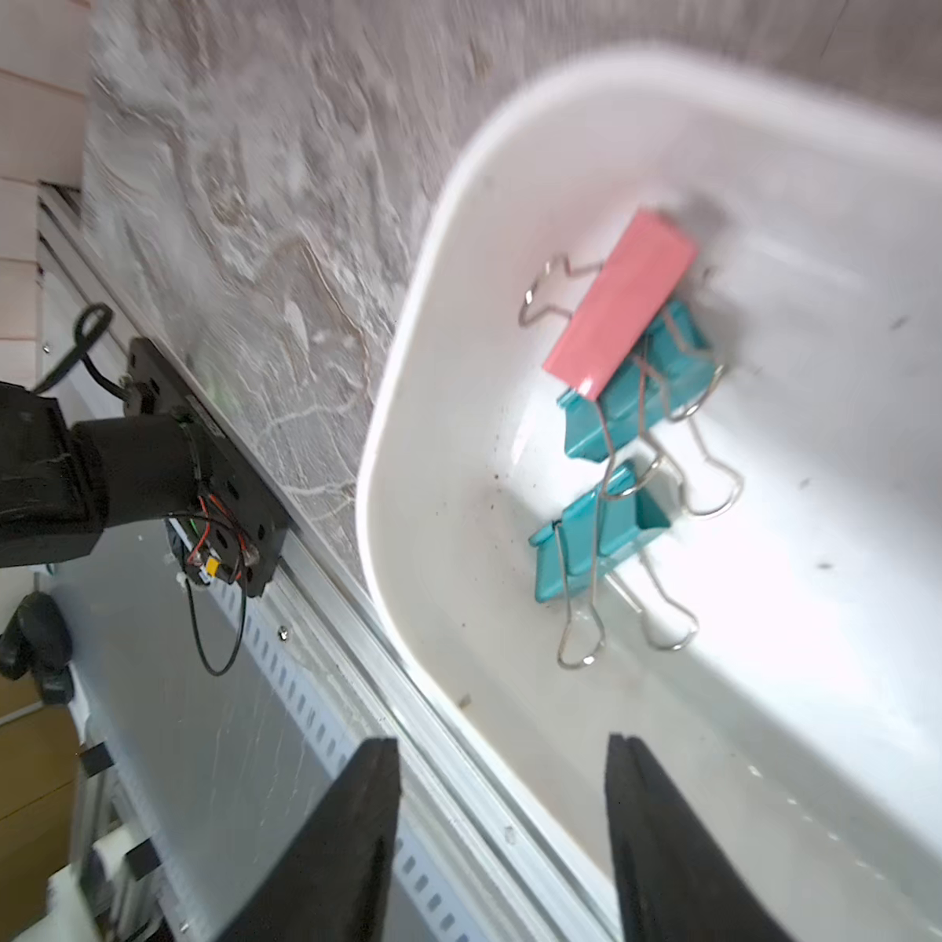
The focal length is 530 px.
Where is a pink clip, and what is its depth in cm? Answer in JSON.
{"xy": [643, 269], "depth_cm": 14.3}
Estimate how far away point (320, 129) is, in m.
0.246
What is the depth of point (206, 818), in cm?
47.3
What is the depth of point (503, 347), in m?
0.167
